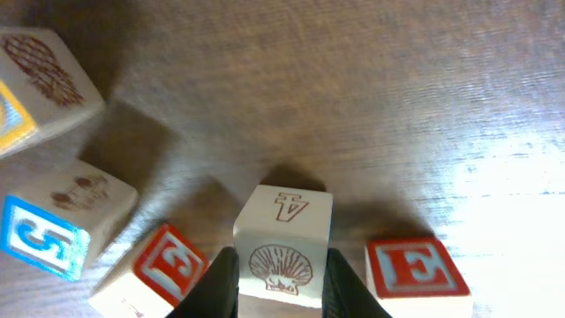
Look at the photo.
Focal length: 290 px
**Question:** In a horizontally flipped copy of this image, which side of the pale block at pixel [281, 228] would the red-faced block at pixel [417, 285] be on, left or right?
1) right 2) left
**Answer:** 2)

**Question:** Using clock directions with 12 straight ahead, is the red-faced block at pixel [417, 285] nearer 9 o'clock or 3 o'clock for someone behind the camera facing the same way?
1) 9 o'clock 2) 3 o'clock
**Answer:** 2)

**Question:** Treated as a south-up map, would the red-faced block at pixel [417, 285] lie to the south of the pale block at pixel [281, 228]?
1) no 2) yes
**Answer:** 1)

